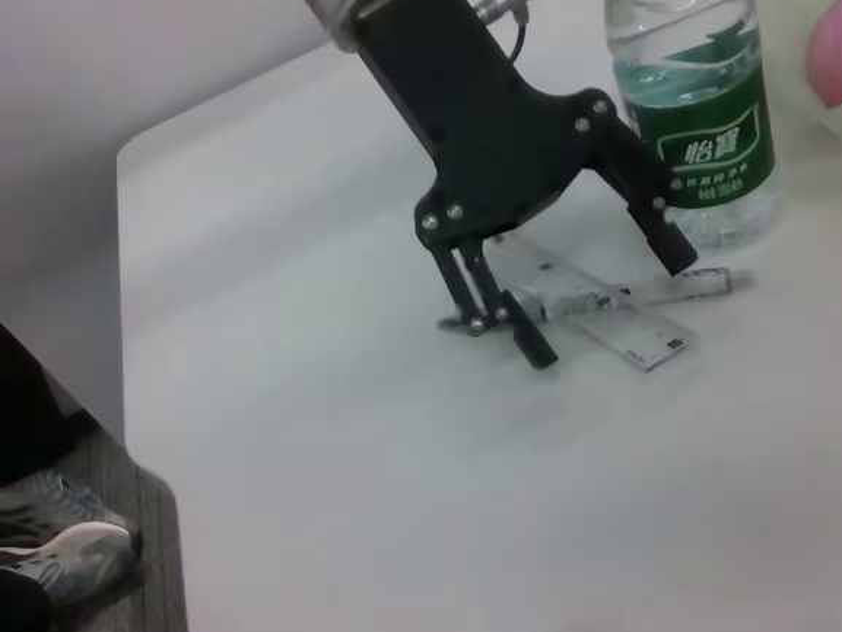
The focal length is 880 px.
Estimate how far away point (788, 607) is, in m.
0.282
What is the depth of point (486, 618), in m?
0.314
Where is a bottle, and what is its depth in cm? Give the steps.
Position in the image: (682, 22)
Opposite edges: (626, 106), (763, 88)
Size in pixels = sqrt((763 - 626)^2 + (106 - 88)^2) = 138 px
True size: about 5.6 cm
Depth = focal length * true size / size in pixels = 880 * 5.6 / 138 = 35.7 cm
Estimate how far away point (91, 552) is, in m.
1.408
